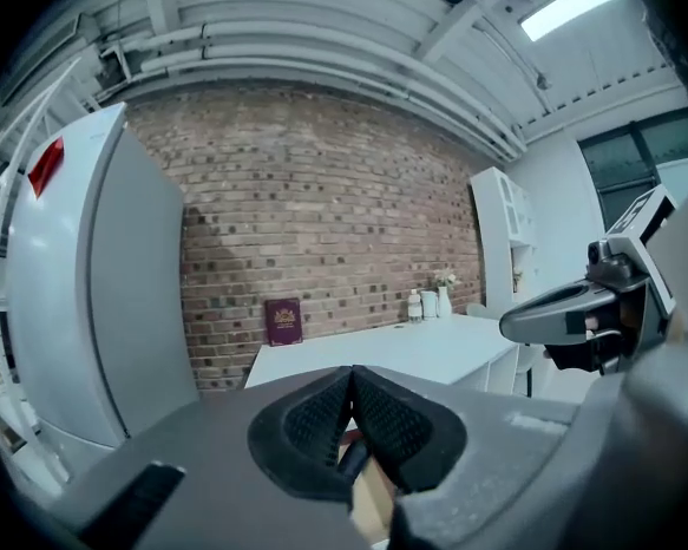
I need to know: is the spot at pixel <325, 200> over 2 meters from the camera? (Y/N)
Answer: N
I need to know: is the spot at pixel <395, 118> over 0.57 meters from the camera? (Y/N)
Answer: Y
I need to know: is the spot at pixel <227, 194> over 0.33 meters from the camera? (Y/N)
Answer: Y
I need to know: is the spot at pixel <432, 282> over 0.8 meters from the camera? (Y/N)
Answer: Y
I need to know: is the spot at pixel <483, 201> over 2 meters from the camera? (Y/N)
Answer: N
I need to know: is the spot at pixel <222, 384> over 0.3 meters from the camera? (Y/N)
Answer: Y
